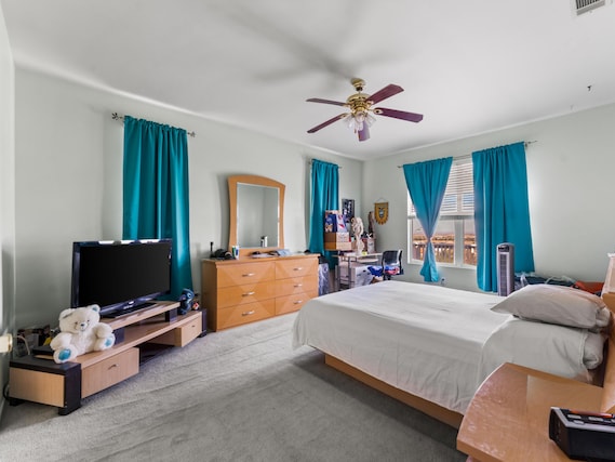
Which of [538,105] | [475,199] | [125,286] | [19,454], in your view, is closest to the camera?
[19,454]

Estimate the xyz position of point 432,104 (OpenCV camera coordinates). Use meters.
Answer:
(1.44, -1.45, 3.23)

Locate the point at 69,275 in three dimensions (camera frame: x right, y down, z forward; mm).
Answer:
(-2324, 434, 2906)

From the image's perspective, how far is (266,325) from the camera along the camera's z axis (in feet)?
12.3

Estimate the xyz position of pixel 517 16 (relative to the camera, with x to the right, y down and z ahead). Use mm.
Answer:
(1415, -1443, 1876)

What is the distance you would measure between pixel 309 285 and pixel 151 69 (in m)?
3.30

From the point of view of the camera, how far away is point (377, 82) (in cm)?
275

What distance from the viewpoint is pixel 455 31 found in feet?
6.69

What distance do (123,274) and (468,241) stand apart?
459 centimetres

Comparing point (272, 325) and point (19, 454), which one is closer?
point (19, 454)

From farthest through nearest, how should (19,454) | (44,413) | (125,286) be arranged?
(125,286) → (44,413) → (19,454)

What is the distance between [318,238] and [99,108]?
336 centimetres

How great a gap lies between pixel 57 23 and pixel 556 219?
5.32m

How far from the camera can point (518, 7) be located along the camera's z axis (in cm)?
180

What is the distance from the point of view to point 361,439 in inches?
66.1

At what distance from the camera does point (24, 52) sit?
2454mm

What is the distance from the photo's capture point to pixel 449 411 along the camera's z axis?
1.77 metres

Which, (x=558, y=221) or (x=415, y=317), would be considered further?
(x=558, y=221)

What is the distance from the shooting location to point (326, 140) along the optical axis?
15.1 feet

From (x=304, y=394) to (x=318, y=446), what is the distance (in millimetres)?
516

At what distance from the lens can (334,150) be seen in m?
5.28

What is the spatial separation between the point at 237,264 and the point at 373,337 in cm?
212

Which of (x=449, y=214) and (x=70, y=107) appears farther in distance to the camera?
(x=449, y=214)
